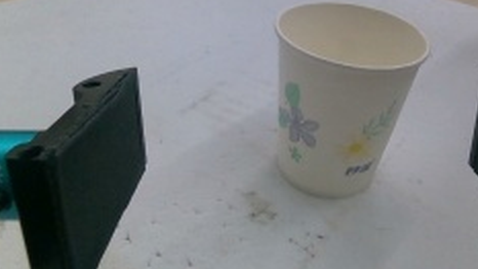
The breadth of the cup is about 2.2 inches.
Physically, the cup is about 3.8 inches in length.
